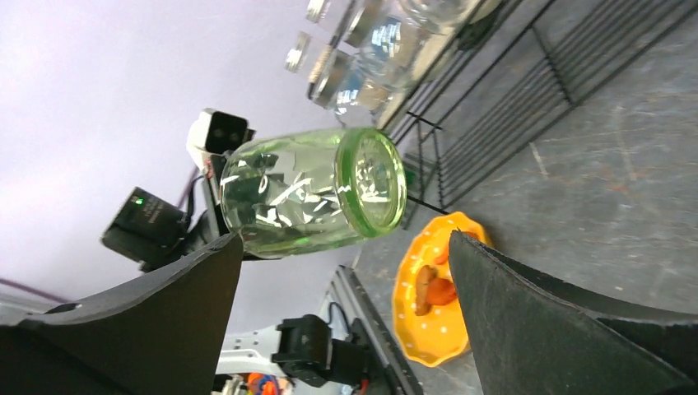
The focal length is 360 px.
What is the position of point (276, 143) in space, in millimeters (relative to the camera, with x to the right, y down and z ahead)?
(-43, -33, 213)

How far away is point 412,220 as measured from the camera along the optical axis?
619mm

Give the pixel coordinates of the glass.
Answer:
[313, 193]

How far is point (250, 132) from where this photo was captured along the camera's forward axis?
1.246 feet

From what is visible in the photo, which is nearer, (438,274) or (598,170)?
(598,170)

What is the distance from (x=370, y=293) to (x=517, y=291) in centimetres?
60.0

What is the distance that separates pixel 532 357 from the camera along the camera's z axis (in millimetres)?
82

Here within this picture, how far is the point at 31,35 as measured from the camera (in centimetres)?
62.6

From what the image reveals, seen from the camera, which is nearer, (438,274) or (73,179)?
(438,274)

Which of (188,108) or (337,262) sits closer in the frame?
(188,108)

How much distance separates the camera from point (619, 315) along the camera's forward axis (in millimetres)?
61

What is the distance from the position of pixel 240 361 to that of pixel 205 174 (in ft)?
1.080

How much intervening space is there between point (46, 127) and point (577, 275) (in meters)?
0.870

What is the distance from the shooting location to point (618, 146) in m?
0.320

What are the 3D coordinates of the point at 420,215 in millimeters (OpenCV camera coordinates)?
(123, 29, 603)

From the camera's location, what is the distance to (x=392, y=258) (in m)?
0.639

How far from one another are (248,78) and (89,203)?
407 mm

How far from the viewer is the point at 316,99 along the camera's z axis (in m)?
0.421
